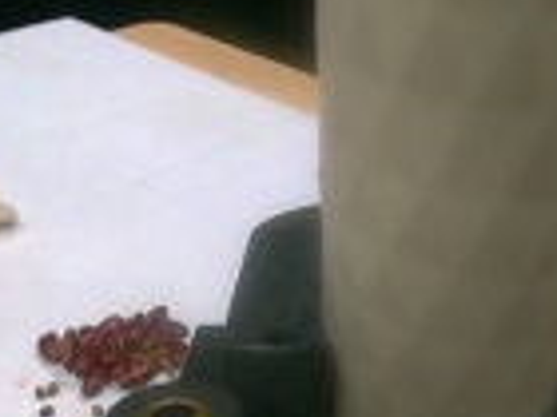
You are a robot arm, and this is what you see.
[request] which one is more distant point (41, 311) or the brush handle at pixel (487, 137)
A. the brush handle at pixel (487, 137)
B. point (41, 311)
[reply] B
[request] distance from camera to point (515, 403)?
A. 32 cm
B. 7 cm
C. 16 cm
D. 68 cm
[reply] B
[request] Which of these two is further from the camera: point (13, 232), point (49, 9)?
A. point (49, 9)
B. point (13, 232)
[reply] A
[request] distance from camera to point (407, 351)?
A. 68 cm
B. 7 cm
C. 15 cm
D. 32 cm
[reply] B
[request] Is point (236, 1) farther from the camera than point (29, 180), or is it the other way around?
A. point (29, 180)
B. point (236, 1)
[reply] B
